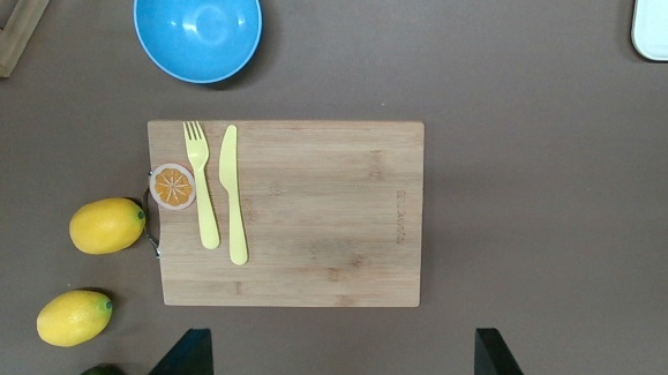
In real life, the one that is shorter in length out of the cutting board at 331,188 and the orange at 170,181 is the orange.
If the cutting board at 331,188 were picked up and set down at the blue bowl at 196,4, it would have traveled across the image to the left.
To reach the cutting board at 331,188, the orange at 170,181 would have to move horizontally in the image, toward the right.
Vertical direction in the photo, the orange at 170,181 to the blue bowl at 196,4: up.
